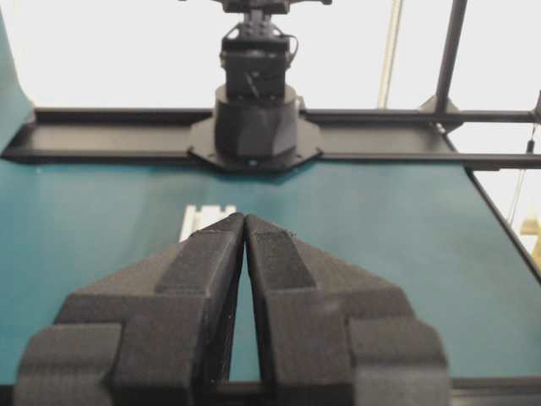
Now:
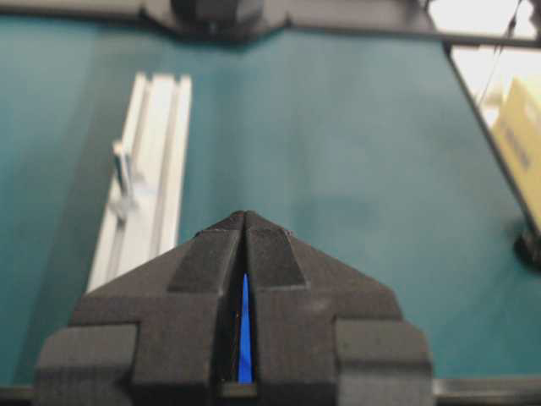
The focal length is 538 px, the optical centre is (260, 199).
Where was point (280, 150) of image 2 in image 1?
hidden
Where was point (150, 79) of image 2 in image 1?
[198, 208]
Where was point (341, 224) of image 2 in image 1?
hidden
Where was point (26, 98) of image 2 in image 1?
[88, 230]
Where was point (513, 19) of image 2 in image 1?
[529, 141]
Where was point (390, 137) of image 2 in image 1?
[423, 249]
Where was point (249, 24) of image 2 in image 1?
[285, 158]
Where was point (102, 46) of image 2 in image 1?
[155, 184]
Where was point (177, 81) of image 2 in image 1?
[223, 209]
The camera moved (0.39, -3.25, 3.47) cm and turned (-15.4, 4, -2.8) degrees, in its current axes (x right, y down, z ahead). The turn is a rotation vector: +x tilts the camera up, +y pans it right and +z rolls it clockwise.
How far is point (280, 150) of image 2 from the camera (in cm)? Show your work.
Match in image 1: hidden, so can't triangulate
Depth ≈ 51.3 cm
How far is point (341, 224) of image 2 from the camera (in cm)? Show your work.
Match in image 1: hidden, so can't triangulate
Depth ≈ 45.4 cm
